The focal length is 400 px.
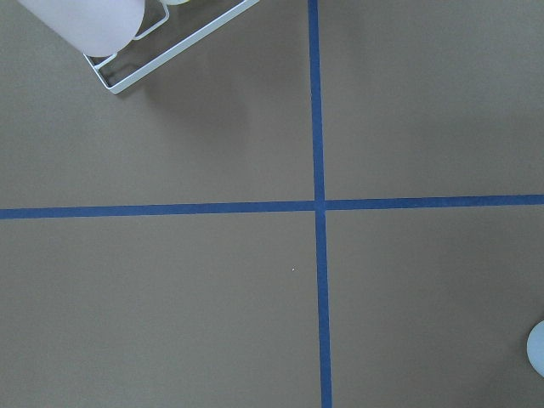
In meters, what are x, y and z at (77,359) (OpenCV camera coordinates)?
(-0.192, 0.152, 0.390)

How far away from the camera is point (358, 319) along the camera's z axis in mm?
380

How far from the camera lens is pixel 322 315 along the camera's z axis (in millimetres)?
382

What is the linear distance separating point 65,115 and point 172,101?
112mm

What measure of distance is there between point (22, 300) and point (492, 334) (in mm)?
462

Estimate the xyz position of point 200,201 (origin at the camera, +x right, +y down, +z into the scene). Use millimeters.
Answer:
(-72, -5, 395)

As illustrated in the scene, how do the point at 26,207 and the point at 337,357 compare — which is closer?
the point at 337,357

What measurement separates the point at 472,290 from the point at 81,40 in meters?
0.405

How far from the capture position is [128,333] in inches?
15.33

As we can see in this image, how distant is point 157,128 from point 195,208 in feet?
0.299

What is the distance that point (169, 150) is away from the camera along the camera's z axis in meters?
0.400

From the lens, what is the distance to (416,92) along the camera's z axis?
15.48 inches

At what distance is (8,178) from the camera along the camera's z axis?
1.333 ft

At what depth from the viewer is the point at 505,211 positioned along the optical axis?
38.1 centimetres

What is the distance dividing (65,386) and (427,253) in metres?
0.378

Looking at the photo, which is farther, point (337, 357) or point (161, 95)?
point (161, 95)

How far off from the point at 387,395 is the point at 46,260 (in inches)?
14.18

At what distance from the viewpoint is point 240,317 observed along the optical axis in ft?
1.265

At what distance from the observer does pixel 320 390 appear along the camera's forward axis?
0.378m

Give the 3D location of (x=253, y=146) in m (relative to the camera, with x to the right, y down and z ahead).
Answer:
(-0.019, -0.060, 0.397)

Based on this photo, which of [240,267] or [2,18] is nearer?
[240,267]
